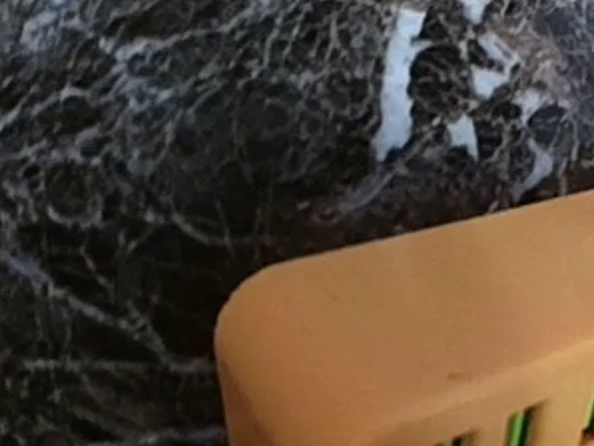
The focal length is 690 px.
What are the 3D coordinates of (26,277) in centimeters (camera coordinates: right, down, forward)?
(-3.8, 0.7, 9.0)

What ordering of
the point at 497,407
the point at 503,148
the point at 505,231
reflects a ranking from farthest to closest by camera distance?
the point at 503,148 > the point at 505,231 > the point at 497,407

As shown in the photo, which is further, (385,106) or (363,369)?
(385,106)

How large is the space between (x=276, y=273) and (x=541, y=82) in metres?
0.065

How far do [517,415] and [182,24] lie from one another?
0.069m

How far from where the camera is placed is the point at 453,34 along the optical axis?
0.365 ft

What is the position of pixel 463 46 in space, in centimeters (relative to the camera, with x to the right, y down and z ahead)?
(2.8, -3.0, 11.2)

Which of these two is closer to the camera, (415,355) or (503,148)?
(415,355)

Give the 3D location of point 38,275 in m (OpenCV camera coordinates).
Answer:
(-0.036, 0.007, 0.090)

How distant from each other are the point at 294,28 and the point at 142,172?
32 millimetres

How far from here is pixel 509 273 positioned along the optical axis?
8.0 centimetres

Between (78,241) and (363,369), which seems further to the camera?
(78,241)

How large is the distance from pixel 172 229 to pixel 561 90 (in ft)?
0.247

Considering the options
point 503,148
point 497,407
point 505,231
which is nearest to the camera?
point 497,407

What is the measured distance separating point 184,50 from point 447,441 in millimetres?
65

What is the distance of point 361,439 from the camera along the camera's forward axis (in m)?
0.060

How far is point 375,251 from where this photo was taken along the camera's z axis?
8.7 centimetres

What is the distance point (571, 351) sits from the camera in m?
0.067

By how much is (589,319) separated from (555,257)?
1.3 cm

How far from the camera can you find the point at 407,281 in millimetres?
80

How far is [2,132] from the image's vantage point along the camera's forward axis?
0.289 feet

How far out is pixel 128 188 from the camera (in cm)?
9.4

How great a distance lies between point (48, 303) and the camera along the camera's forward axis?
91 millimetres
